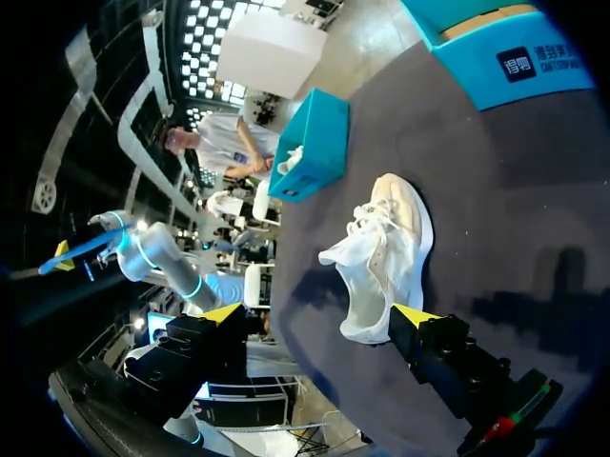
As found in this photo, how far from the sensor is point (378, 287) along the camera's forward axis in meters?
0.28

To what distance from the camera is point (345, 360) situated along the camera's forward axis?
409 millimetres

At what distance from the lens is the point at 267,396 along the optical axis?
2000 millimetres

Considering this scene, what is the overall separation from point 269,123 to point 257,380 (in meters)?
6.75

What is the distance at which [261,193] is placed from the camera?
2033 millimetres

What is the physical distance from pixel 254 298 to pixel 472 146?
2.00 metres

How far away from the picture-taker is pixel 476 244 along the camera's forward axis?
0.21 m

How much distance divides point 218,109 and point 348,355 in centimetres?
739.7

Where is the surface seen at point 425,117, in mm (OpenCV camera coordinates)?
(213, -232, 309)

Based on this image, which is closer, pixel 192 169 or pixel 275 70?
pixel 275 70

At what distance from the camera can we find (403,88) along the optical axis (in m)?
0.36

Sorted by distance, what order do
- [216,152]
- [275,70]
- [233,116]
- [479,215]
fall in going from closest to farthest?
[479,215] → [233,116] → [216,152] → [275,70]

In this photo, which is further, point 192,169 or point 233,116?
point 192,169

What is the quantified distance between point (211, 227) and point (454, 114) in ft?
23.44

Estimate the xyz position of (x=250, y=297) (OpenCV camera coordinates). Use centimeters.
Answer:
(-67.3, 62.8, 183.3)

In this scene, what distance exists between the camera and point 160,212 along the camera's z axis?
547.2 centimetres

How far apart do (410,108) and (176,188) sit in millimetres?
7959

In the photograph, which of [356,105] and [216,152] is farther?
[216,152]

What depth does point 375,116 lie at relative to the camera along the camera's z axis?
45.6 centimetres

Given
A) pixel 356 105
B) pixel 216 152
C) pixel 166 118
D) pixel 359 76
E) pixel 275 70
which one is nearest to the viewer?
pixel 356 105

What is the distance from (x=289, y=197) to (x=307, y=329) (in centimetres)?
51.1

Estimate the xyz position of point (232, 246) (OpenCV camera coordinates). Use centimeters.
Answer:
(-158.1, 22.2, 344.0)

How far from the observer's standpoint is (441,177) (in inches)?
10.96
